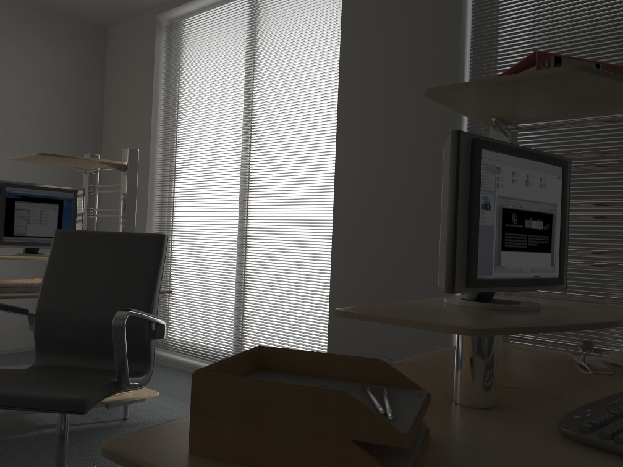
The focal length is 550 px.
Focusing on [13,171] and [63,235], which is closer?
[63,235]

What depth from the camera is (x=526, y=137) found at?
2.72m

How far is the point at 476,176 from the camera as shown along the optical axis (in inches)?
49.9

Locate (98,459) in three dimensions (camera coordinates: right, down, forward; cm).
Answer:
(-98, 104, 251)

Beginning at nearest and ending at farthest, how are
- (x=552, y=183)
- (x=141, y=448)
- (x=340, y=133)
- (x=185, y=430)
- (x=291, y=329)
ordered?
(x=141, y=448)
(x=185, y=430)
(x=552, y=183)
(x=340, y=133)
(x=291, y=329)

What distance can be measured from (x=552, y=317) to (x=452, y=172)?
15.7 inches

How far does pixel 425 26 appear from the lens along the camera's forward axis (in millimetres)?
3026

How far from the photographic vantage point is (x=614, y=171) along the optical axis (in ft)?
8.07

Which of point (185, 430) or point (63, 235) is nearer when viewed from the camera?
point (185, 430)

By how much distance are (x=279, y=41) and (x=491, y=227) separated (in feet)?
9.72

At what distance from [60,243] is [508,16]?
2414 mm

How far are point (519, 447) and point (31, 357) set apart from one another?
4.52 m

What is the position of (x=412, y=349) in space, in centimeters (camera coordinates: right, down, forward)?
(55, 63, 300)

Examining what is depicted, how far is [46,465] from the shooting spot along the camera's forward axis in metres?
2.42

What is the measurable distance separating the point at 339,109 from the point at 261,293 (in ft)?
4.51

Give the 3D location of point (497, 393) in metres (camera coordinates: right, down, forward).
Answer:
(0.40, 0.34, 1.16)

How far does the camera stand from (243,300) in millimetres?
4132

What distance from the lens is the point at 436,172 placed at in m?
2.95

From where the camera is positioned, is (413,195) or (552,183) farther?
(413,195)

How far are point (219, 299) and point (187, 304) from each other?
402mm

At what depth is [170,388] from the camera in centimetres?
373

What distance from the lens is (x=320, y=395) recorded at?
710 millimetres

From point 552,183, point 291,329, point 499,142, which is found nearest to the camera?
point 499,142
